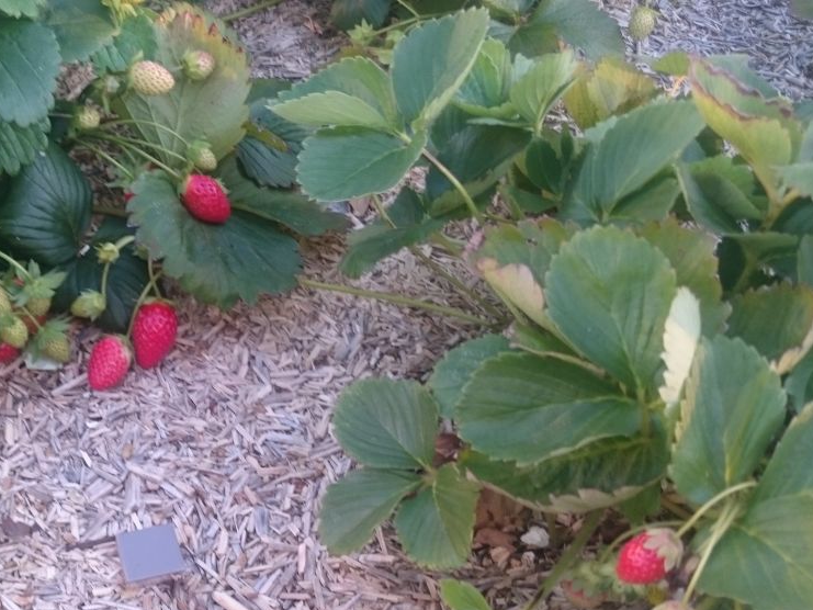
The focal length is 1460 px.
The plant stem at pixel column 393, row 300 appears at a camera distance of 73.9cm.
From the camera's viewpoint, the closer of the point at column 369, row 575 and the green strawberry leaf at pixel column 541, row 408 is the green strawberry leaf at pixel column 541, row 408.
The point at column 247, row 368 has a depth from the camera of 75.0cm.
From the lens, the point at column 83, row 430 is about 72.0cm away.
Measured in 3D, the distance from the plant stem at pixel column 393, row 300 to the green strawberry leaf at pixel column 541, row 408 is 18.0cm.
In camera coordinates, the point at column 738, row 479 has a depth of 52.7cm.
